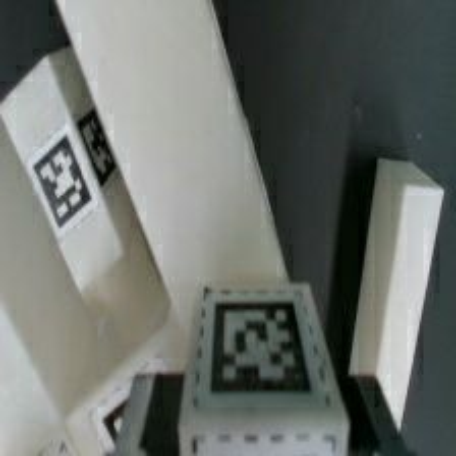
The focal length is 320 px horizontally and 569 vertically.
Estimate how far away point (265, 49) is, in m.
0.174
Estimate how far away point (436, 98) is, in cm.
18.4
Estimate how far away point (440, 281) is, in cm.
20.9
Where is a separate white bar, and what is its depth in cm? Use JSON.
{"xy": [406, 202], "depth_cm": 16.3}
